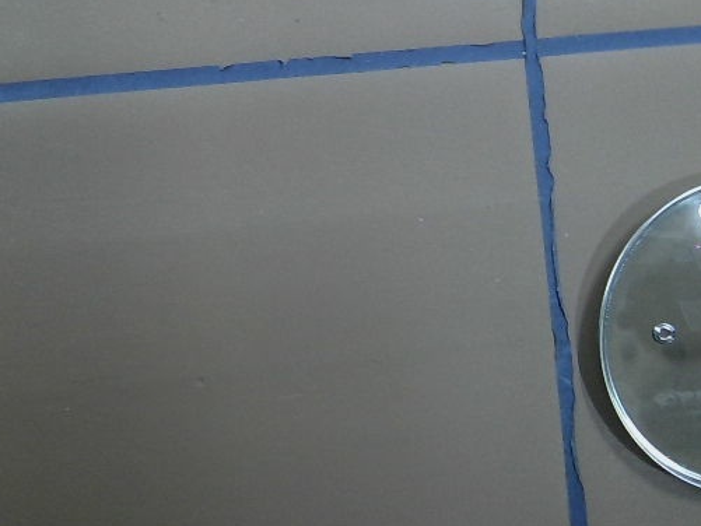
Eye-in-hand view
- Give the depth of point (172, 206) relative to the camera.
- About 336 mm from the camera.
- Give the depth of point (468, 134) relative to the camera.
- About 355 mm from the camera.
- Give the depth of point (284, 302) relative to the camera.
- About 342 mm from the camera.
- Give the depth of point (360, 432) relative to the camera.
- About 345 mm from the camera.
